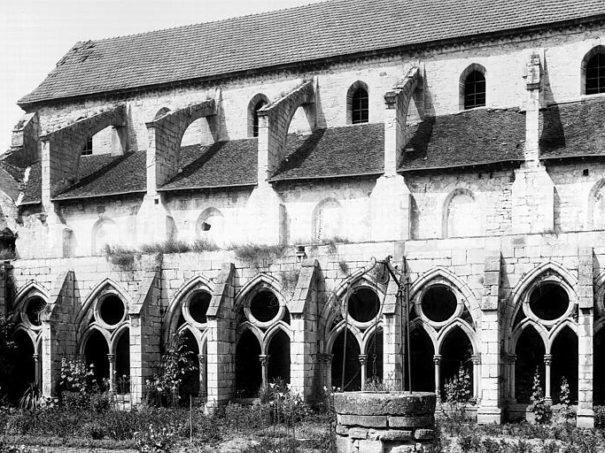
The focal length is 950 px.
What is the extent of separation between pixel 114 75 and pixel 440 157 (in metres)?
15.3

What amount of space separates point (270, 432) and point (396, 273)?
16.5 feet

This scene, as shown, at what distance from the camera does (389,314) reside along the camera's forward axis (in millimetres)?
22390

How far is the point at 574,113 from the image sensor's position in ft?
94.6

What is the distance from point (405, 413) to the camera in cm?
1232

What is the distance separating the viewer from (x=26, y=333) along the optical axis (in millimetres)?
27754

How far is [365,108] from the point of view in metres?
33.1

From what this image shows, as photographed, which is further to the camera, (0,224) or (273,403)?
(0,224)

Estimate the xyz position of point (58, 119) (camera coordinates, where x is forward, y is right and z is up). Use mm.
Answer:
(37973, -9694, 4283)

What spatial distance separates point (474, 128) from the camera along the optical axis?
2972 cm

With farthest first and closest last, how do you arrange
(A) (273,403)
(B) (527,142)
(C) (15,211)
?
(C) (15,211) > (B) (527,142) > (A) (273,403)

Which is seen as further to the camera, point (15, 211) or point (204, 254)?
point (15, 211)

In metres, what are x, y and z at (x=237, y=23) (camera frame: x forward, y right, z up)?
(38.25, -2.59, 8.15)

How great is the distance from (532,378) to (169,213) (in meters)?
13.8

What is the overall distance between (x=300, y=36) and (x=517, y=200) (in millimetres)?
11709

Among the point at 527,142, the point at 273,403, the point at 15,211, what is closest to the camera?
the point at 273,403

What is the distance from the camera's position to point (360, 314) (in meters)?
26.0

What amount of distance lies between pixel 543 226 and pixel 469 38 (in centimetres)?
762

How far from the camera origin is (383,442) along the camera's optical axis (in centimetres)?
1233

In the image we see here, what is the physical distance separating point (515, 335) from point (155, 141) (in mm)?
15280

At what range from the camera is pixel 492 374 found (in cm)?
2161

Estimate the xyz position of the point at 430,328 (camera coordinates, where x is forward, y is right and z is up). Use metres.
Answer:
(22.83, 3.05, -2.45)
